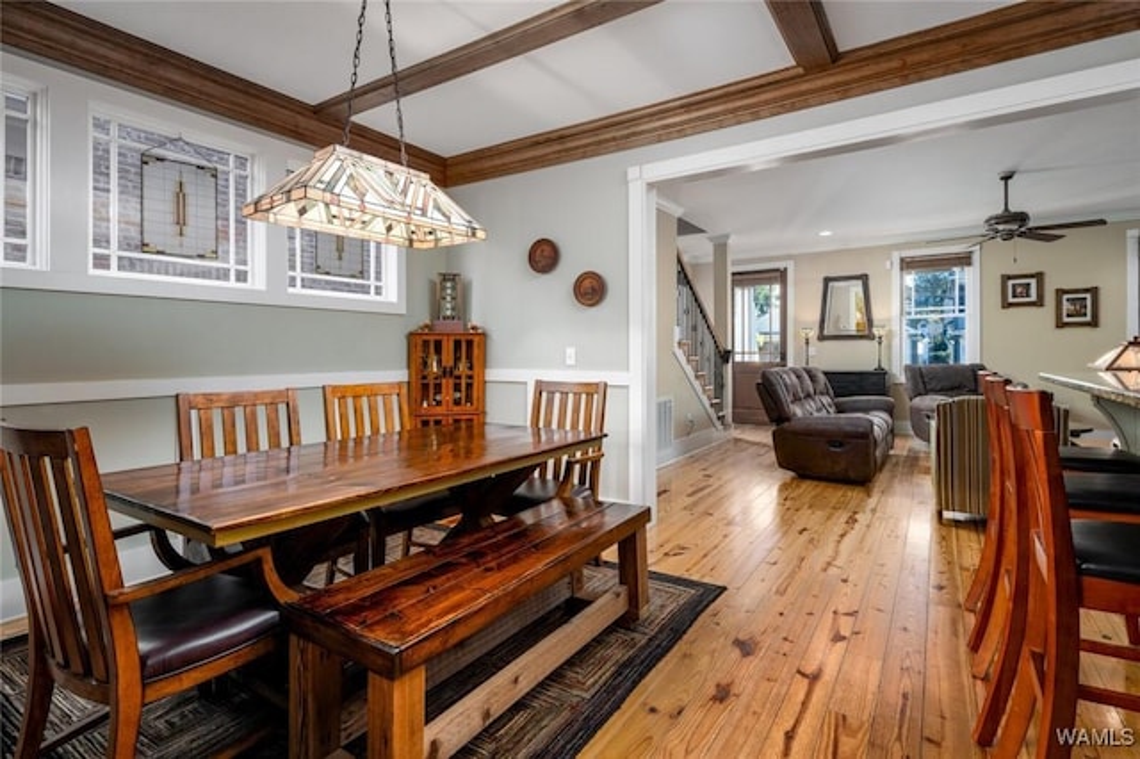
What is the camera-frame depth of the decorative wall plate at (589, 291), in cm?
375.6
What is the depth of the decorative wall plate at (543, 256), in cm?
394.1
